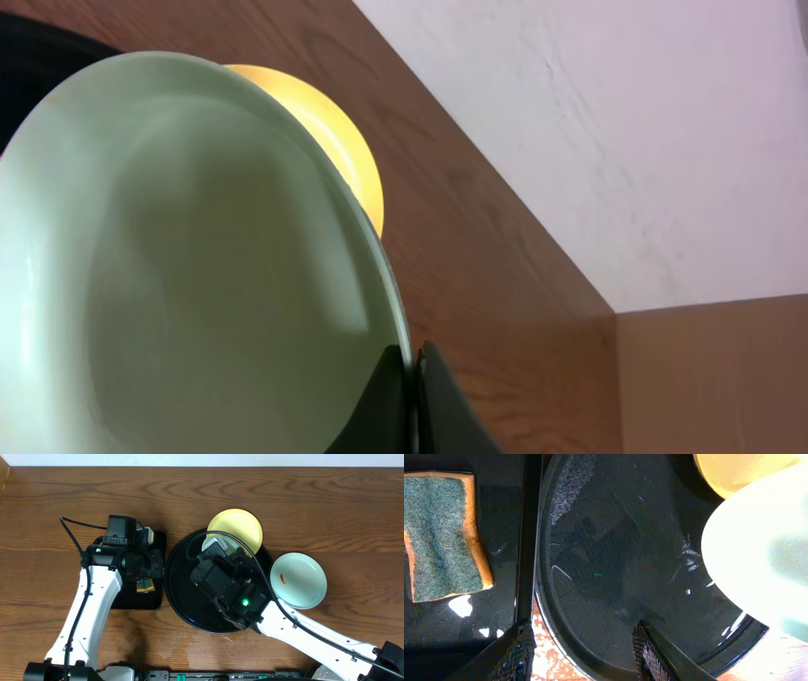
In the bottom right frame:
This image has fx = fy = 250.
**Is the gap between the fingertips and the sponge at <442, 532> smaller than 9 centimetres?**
No

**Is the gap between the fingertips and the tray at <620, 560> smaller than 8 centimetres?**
No

